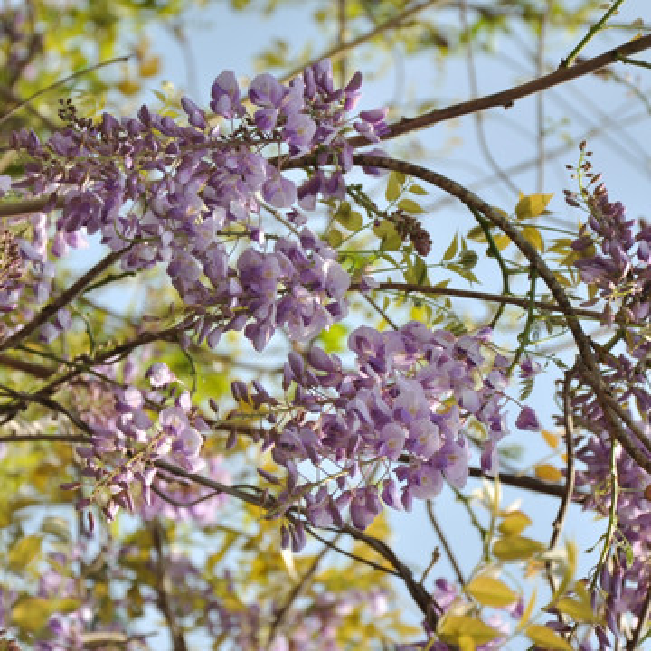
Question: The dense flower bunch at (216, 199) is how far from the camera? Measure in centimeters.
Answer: ~102.5 centimeters

